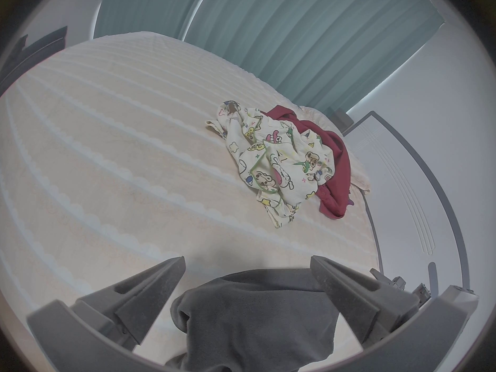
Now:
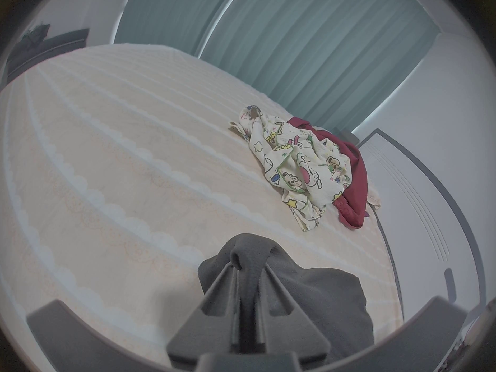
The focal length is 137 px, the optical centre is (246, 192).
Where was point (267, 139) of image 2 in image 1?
[245, 135]
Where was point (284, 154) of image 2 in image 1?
[257, 156]
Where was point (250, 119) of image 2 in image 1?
[228, 115]
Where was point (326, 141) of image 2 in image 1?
[309, 132]
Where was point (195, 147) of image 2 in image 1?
[171, 156]
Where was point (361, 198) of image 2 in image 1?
[343, 190]
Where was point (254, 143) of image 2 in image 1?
[230, 144]
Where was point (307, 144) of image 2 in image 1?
[286, 138]
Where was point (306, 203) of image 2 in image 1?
[279, 202]
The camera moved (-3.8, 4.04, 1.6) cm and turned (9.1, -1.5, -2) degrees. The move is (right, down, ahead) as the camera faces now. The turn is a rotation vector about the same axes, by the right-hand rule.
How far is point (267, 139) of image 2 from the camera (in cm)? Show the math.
Match in image 1: (245, 135)
Lens distortion: small
With the camera's turn undone = (245, 135) rotated by (-9.1, 1.5, 2) degrees = (250, 159)
Parallax in y = 159 - 139 = 20 px
Pixels from centre = 159 - 192 = -33 px
Depth = (focal length * move down - pixels from centre * move ahead) / parallax = (137 * 4.04 - (-33) * 1.6) / 20 = (553.48 - (-52.8)) / 20 = 606.28 / 20 = 30.3 cm
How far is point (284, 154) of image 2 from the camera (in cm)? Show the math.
Match in image 1: (257, 156)
Lens distortion: small
With the camera's turn undone = (257, 156) rotated by (-9.1, 1.5, 2) degrees = (261, 179)
Parallax in y = 179 - 154 = 25 px
Pixels from centre = 179 - 192 = -13 px
Depth = (focal length * move down - pixels from centre * move ahead) / parallax = (137 * 4.04 - (-13) * 1.6) / 25 = (553.48 - (-20.8)) / 25 = 574.28 / 25 = 23.0 cm
